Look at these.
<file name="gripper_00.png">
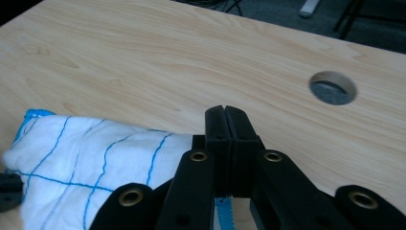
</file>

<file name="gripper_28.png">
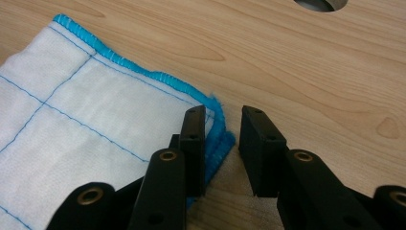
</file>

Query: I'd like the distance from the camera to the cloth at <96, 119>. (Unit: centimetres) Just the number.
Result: 9.7
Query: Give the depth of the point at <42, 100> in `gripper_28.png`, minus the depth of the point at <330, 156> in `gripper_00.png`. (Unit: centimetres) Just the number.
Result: -9.3
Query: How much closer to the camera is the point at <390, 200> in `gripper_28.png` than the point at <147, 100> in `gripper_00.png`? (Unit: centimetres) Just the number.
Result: 20.2
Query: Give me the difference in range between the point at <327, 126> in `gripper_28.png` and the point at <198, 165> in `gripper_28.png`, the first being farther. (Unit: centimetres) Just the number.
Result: 4.7
